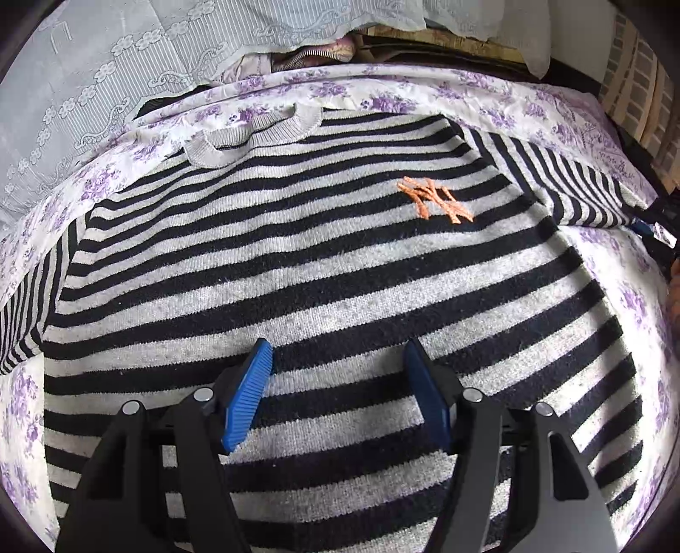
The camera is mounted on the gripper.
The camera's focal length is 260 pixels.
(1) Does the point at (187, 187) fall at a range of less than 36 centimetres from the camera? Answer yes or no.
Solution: yes
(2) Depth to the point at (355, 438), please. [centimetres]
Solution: approximately 8.7 centimetres
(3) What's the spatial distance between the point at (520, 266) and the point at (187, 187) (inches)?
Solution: approximately 10.6 inches
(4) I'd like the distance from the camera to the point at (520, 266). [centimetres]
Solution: approximately 13.2 centimetres
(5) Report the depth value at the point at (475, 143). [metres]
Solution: approximately 0.215 metres
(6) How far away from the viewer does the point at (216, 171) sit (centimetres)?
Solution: approximately 21.2 centimetres
